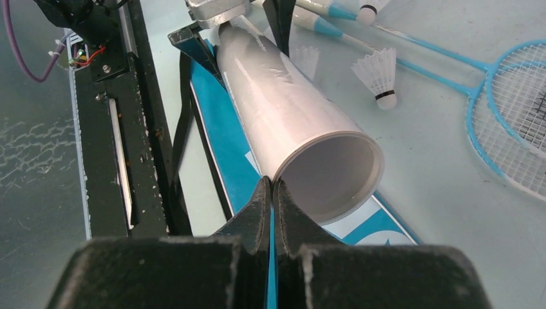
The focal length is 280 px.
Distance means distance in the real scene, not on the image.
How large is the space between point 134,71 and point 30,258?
1.115 feet

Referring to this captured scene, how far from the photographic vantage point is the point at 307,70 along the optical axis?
443 mm

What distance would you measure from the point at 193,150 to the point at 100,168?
15.9cm

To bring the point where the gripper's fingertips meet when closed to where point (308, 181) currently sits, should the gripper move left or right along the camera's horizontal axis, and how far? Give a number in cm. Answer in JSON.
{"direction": "right", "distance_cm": 2.2}

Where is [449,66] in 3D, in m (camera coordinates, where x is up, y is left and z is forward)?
(0.131, -0.258, 0.407)

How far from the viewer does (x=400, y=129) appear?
391 millimetres

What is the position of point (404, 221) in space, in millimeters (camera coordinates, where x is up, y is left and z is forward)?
(-85, -166, 355)

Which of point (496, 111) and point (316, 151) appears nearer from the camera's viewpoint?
point (316, 151)

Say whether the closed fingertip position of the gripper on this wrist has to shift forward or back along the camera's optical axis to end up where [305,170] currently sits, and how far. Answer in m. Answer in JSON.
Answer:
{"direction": "forward", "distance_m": 0.021}

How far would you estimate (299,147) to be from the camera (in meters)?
0.132

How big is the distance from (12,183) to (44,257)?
15.1cm

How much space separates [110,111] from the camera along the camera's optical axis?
47.9 cm

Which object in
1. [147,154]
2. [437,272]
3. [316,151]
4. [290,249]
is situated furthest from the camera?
[147,154]

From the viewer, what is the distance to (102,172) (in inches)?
17.44

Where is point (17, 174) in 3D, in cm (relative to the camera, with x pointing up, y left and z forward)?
(-3.3, 44.0, 47.0)

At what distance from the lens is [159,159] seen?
44.3 centimetres

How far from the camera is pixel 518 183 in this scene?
13.45 inches

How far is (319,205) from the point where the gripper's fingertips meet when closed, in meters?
0.036

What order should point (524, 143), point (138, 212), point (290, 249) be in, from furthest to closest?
point (138, 212)
point (524, 143)
point (290, 249)

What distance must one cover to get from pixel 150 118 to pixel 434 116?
0.445 meters

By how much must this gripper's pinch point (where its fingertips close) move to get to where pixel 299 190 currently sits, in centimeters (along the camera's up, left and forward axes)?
(-0.5, -1.6, 1.8)

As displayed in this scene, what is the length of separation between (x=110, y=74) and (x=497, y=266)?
2.122 feet

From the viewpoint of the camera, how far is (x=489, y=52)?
0.405 metres

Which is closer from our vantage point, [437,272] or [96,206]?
[437,272]

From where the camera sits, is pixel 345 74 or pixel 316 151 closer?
pixel 316 151

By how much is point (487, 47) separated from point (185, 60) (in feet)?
1.522

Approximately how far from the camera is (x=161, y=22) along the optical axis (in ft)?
1.728
